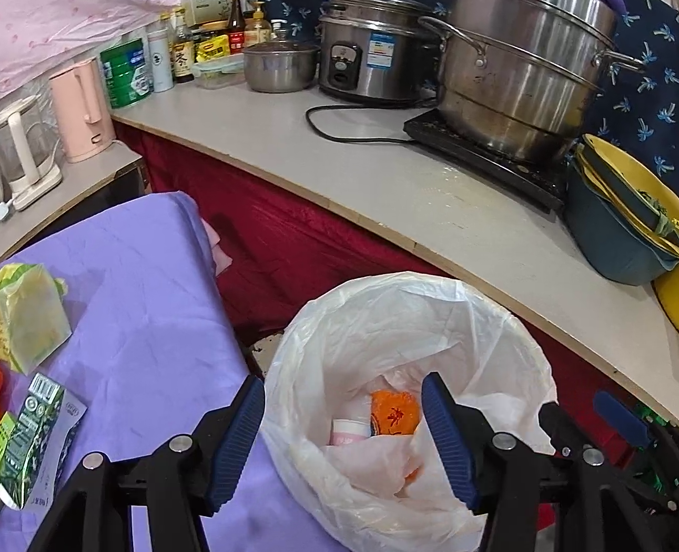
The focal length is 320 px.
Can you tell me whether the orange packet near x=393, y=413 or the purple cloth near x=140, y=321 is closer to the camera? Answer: purple cloth
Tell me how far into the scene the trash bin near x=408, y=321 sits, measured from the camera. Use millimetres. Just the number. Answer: 360
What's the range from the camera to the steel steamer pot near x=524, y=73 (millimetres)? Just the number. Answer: 319
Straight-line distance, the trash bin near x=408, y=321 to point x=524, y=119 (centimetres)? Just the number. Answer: 33.3
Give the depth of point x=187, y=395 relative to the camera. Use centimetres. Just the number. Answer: 24.4
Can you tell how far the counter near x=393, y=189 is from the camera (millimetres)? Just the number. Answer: 406
